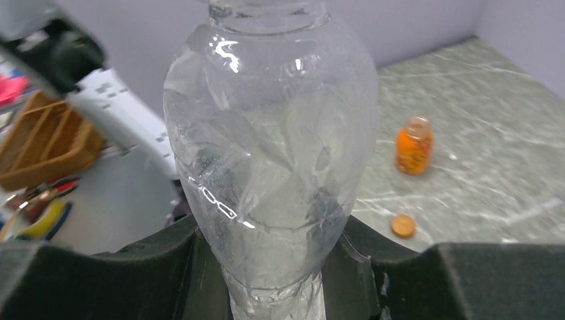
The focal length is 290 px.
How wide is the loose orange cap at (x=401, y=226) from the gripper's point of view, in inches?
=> 1.6 inches.
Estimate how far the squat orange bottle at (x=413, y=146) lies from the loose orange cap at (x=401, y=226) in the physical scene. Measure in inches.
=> 5.6 inches.
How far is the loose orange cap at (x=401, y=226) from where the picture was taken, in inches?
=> 19.6 inches.
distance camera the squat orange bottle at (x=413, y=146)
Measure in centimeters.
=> 50.9 centimeters.
